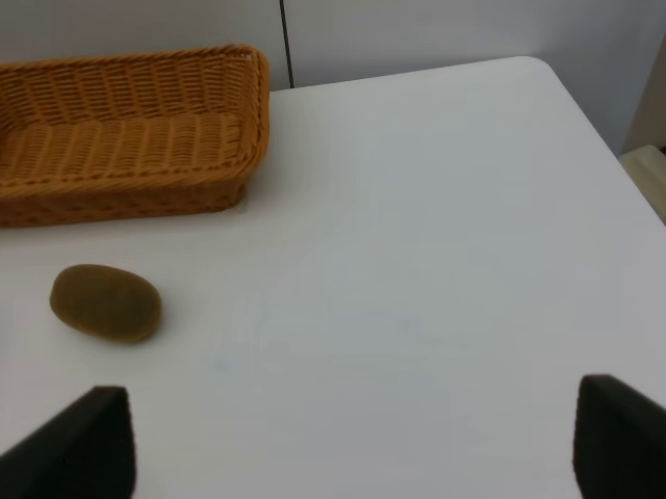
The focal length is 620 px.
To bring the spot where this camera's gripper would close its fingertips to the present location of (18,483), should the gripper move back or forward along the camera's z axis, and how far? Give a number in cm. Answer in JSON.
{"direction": "back", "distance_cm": 3.5}

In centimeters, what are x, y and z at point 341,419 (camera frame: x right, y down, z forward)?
(0.7, 10.6, 40.4)

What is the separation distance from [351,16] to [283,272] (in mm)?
310

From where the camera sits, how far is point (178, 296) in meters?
0.485

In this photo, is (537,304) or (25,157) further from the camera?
(25,157)

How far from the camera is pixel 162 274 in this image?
503mm

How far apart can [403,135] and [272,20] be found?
0.185m

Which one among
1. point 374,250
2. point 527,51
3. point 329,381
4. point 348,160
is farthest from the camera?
point 527,51

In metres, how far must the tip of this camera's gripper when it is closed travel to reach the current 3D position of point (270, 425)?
0.299

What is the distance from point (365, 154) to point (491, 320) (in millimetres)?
218

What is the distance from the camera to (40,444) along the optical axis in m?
0.094

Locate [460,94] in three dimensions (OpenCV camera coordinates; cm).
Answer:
(13.3, -16.5, 65.1)

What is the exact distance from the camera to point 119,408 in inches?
4.48

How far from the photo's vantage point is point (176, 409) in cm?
41.8

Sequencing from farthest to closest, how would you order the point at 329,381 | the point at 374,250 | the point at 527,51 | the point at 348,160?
the point at 527,51
the point at 348,160
the point at 374,250
the point at 329,381

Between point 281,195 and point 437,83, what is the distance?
230 mm

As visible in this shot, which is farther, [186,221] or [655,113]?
[655,113]

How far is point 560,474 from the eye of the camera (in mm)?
369

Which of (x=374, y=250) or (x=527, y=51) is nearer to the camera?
(x=374, y=250)

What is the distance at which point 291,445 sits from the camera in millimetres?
394

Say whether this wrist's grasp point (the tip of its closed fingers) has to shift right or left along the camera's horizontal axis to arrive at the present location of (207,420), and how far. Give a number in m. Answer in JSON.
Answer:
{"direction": "left", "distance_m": 0.085}

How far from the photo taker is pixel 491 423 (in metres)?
0.394

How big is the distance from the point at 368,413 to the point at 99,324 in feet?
0.629

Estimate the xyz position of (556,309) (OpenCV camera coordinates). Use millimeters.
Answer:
(161, 40, 452)

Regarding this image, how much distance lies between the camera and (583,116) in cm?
60.8

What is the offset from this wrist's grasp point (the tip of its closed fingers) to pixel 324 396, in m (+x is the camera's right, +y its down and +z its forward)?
(-0.009, 0.064, 0.296)

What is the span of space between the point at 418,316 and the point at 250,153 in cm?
18.8
